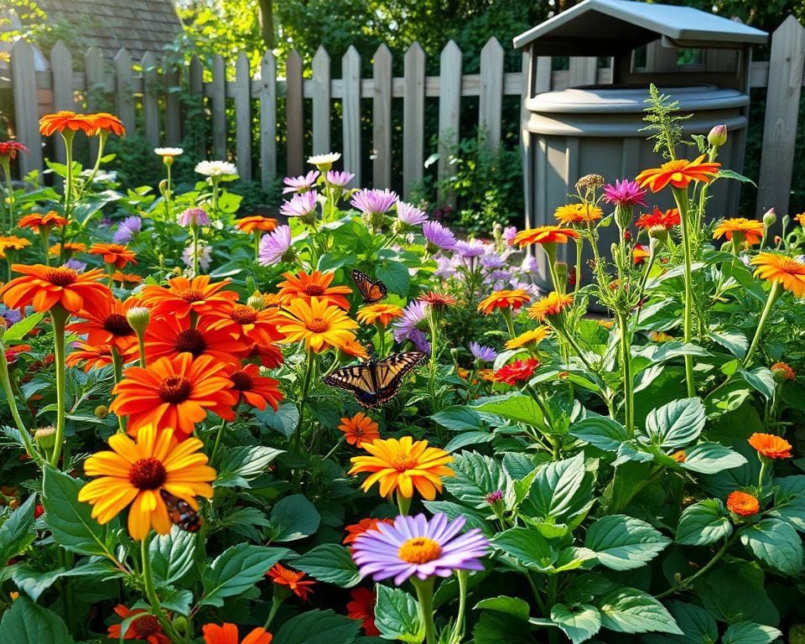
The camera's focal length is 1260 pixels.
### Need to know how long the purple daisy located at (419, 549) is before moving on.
That's around 3.2 in.

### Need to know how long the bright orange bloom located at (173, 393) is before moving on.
That's around 3.0 in.

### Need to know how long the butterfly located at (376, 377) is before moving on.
That's around 3.4 in.

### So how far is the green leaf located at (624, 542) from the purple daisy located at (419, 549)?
That's roughly 10.1 in.

